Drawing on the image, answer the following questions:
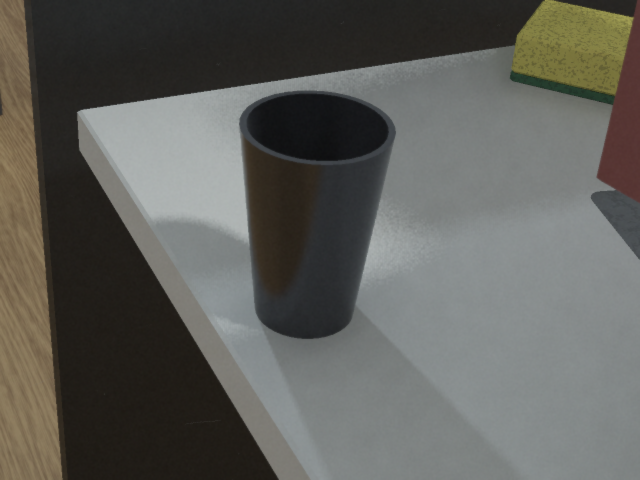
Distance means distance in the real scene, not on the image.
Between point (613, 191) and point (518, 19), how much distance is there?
0.269 m

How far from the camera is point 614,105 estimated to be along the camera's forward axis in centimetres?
36.0

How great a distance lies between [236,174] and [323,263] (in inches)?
6.26

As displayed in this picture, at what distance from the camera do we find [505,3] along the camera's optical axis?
857 millimetres

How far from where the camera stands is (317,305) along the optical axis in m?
0.502

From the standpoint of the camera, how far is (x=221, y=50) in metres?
0.771

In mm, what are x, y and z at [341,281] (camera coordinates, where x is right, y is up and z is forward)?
(9, -18, 498)

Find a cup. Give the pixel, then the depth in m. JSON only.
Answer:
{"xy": [311, 204], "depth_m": 0.465}

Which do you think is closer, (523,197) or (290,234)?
(290,234)

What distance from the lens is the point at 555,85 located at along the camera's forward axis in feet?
2.439

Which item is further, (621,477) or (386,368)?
(386,368)

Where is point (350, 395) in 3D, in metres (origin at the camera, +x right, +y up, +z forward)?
(0.013, -0.066, 0.484)

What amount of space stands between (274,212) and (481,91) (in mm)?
304

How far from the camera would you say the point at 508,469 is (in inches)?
17.86

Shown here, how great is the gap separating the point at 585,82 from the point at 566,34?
0.114ft

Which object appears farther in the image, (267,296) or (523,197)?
(523,197)

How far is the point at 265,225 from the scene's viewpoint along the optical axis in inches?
18.99

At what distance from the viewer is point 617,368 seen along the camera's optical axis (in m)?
0.511
